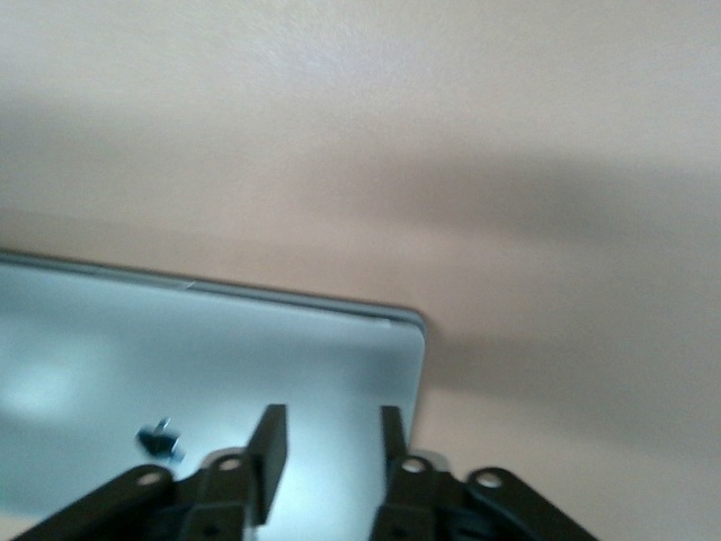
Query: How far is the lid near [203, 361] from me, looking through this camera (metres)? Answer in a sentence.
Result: The estimated depth of the lid near [203, 361] from the camera is 0.245 meters.
